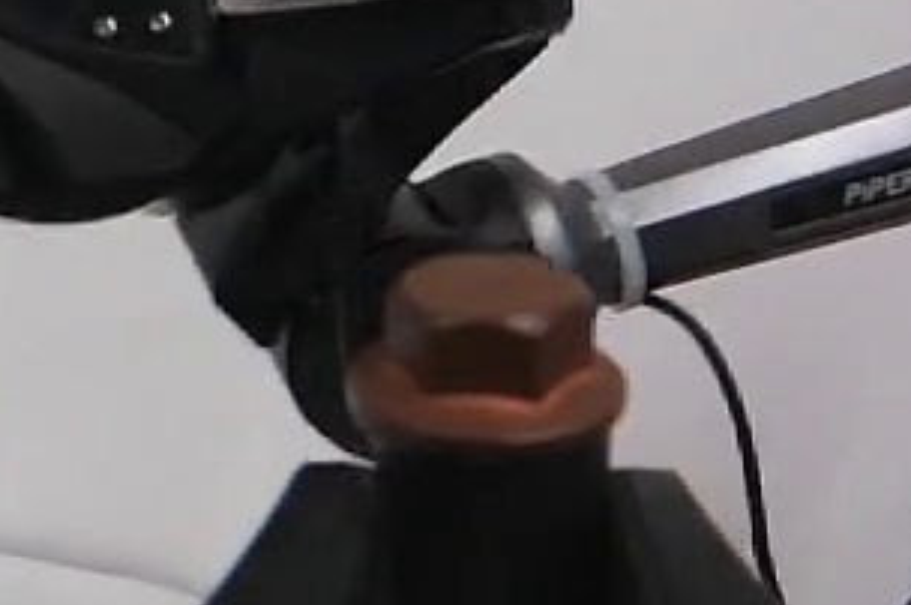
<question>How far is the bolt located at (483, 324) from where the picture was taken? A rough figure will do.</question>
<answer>4 in</answer>
